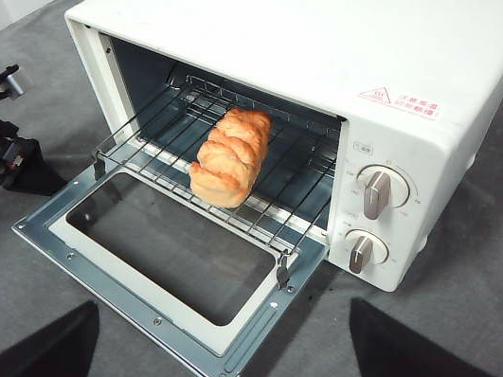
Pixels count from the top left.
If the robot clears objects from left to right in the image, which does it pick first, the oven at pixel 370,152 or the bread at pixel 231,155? the bread
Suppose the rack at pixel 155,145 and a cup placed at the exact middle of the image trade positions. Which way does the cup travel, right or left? left
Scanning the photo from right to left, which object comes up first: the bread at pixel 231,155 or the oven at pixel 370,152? the oven
